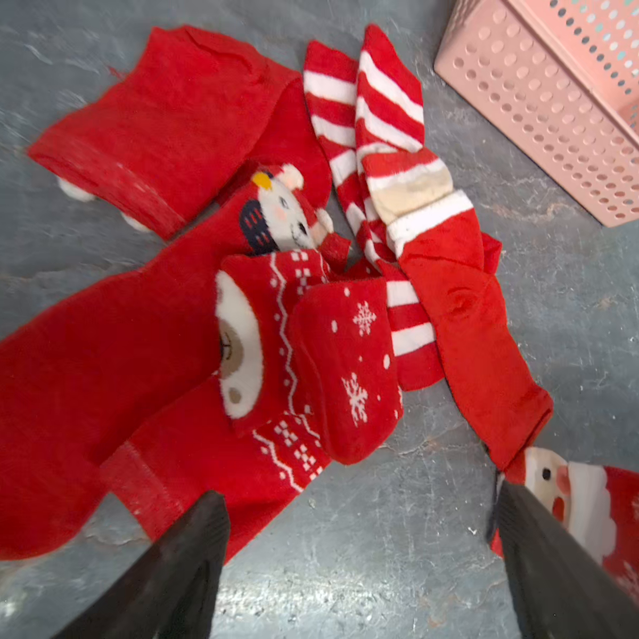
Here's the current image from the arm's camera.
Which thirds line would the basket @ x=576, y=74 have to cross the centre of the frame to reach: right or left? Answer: left
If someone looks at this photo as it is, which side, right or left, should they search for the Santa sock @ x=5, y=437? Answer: left
